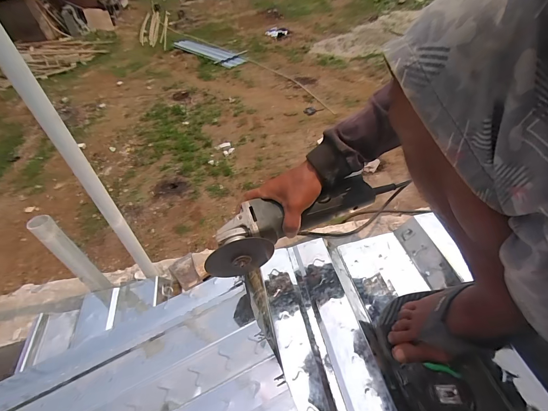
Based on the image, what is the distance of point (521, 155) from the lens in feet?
0.590

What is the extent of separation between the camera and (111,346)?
1.399 ft

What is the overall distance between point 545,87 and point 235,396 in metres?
0.436

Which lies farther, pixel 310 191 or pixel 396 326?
pixel 396 326

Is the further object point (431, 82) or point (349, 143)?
point (349, 143)

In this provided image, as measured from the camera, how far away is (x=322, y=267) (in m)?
0.527

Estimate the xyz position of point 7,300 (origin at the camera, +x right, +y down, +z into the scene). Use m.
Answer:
(-0.554, 0.197, 0.576)

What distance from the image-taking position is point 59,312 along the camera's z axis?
21.75 inches

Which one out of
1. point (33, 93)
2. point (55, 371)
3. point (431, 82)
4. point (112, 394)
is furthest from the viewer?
point (55, 371)

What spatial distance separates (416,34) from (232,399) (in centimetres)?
44.4

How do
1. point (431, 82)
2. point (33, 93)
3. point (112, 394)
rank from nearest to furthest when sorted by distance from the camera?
point (431, 82) → point (33, 93) → point (112, 394)

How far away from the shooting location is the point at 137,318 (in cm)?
45.0

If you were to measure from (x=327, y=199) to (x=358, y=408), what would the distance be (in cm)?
29.4

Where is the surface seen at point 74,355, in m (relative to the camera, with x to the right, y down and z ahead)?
(-0.312, 0.235, 0.434)

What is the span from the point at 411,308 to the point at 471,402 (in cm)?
13.7

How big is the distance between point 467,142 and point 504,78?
46 mm

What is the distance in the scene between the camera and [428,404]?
0.376 metres

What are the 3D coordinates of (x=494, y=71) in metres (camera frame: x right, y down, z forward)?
(0.133, -0.081, 0.168)

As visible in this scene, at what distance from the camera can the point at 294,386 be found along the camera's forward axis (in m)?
0.397

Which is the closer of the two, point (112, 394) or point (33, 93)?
point (33, 93)

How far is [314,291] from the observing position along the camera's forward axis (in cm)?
50.0

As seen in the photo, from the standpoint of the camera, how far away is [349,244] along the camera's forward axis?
0.608 metres

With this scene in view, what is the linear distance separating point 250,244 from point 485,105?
11.43 inches
